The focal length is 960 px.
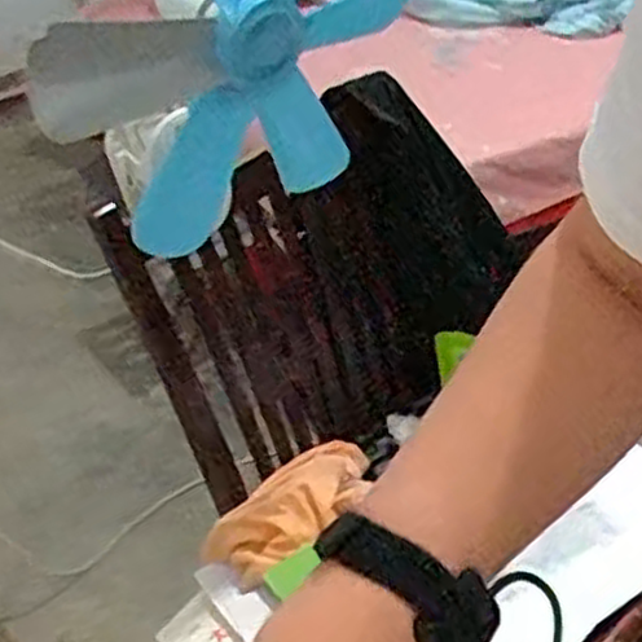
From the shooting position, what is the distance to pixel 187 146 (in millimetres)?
804

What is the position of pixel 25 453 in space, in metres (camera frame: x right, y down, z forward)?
(-0.614, 0.275, 2.044)

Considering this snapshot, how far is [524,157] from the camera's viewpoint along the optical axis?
1795mm

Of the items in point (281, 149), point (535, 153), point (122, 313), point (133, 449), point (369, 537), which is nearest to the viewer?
point (369, 537)

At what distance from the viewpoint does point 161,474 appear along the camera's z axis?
217.7 centimetres

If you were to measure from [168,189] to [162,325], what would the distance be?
23.09 inches

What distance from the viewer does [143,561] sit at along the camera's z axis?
173.7cm

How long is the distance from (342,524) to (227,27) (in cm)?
49.4

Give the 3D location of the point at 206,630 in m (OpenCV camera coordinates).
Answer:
(-0.130, 0.353, 1.115)

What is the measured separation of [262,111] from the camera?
33.63 inches

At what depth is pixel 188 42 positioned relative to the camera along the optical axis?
0.79 metres

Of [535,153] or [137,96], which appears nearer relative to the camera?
[137,96]

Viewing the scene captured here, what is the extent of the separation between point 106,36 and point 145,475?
1571 millimetres

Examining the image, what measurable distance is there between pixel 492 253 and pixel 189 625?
63.3cm

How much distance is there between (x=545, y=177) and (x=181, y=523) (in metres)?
0.94

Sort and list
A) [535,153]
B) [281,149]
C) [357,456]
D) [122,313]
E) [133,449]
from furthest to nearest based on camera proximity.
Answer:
[122,313], [133,449], [535,153], [357,456], [281,149]

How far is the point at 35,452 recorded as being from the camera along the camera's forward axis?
2059 mm

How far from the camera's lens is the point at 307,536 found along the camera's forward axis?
1.14 metres

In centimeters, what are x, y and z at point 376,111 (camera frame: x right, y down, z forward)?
(6.5, -24.7, 112.8)

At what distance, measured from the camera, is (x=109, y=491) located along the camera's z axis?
2117 millimetres

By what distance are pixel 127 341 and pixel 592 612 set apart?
1.54 metres

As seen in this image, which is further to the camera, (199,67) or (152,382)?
(152,382)

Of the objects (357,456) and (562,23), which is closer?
(357,456)
